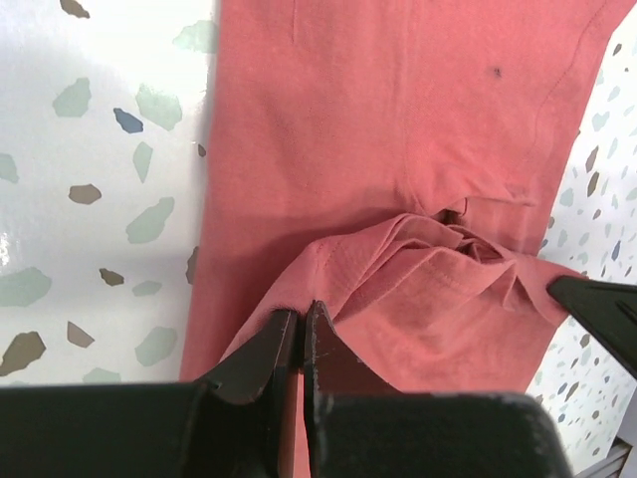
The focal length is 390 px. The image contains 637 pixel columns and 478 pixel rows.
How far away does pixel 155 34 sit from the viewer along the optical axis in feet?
0.457

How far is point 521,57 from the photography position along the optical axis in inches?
8.64

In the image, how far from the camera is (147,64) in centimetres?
14.1

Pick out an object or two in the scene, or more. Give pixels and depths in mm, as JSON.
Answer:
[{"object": "red t-shirt", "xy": [398, 150], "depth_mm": 195}]

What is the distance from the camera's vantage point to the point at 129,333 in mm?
169

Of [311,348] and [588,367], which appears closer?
[311,348]

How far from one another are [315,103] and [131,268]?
0.104 metres

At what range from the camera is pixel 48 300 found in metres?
0.149

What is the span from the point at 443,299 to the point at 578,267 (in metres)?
0.215

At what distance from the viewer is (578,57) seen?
0.790 feet

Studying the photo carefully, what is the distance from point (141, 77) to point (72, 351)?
114 mm

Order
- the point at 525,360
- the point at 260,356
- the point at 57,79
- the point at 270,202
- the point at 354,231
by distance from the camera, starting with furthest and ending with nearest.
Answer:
the point at 525,360 → the point at 354,231 → the point at 270,202 → the point at 57,79 → the point at 260,356

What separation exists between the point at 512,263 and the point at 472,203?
4.1cm

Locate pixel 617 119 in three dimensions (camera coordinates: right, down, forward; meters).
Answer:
(0.231, -0.096, 0.302)

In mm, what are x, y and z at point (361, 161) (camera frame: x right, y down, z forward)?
(18, -38, 186)

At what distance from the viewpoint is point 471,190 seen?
0.221 meters

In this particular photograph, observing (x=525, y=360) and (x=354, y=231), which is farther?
(x=525, y=360)

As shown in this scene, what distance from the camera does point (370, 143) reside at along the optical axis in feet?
0.609
